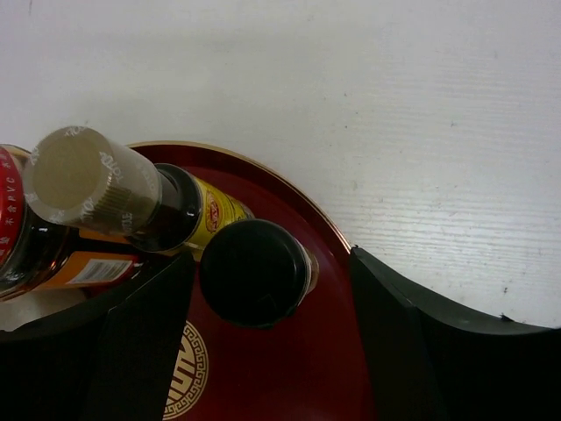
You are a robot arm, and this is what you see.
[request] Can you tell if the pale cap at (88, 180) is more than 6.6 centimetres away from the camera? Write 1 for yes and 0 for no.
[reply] 1
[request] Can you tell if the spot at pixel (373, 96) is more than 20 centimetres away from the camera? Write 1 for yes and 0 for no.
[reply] 1
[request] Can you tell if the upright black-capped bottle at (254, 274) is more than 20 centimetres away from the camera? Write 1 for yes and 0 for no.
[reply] 0
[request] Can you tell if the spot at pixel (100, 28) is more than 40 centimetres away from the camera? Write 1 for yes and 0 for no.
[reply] 0
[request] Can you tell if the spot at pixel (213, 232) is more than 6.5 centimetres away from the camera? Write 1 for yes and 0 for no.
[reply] 1
